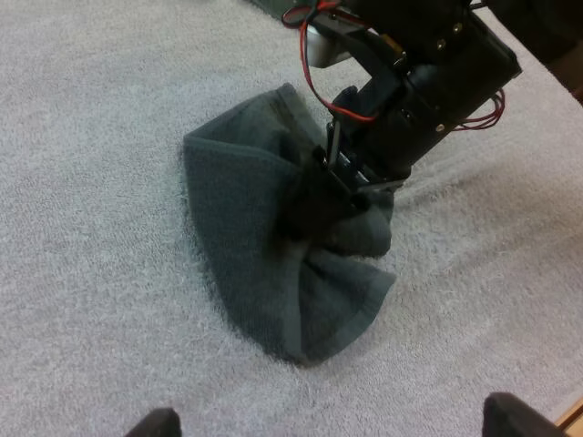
Pixel 333,199 or pixel 322,15: which one is nearer the camera?
Pixel 322,15.
Pixel 362,201 or pixel 475,211: which one is nearer the camera?
Pixel 362,201.
Pixel 5,314 or pixel 520,334: which one is nearer the camera?
Pixel 5,314.
How far into the scene is pixel 286,357, counting from the camera? Give it in cm.
37.5 centimeters.
